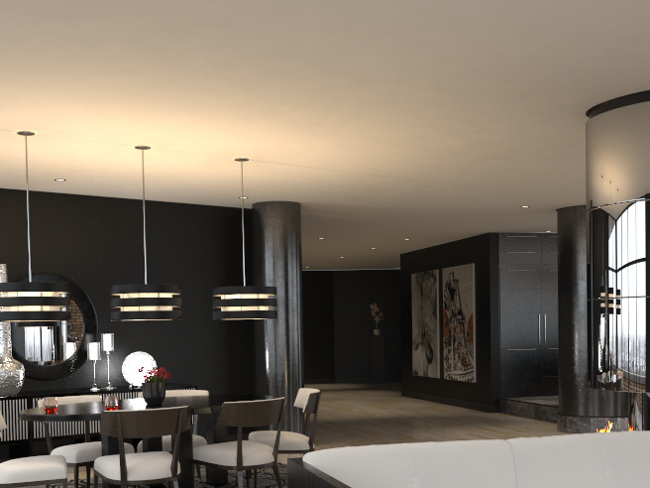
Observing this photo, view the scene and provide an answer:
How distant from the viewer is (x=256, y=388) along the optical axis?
32.0 ft

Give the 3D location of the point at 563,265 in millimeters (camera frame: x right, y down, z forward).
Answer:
(2900, 268, 10761)

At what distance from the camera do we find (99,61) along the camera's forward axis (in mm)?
4718

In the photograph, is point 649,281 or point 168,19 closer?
point 168,19

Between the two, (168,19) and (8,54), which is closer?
(168,19)

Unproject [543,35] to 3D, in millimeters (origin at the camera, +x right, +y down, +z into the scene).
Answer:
(1066, -1005, 4469)

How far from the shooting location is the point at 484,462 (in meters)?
3.84

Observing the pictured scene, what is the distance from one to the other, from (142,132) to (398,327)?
1533cm

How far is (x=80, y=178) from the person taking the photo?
8084mm

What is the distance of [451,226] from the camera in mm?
12566

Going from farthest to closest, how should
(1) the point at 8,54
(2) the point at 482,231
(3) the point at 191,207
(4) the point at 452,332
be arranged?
(4) the point at 452,332 > (2) the point at 482,231 > (3) the point at 191,207 > (1) the point at 8,54

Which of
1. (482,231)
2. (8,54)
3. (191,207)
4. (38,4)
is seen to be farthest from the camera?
(482,231)

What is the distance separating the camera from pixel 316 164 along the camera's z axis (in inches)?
302

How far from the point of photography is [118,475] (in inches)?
227

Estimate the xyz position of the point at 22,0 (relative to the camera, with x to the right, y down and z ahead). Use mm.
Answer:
(-1284, -1020, 3857)

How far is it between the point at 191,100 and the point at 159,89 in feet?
0.98

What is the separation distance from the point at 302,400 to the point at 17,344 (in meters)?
2.96

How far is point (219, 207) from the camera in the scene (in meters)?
10.0

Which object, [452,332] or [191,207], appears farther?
[452,332]

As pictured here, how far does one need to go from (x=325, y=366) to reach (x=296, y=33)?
56.0ft

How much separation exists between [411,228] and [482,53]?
8032mm

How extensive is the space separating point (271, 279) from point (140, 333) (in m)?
1.55

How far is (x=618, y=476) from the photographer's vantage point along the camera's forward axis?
4020mm
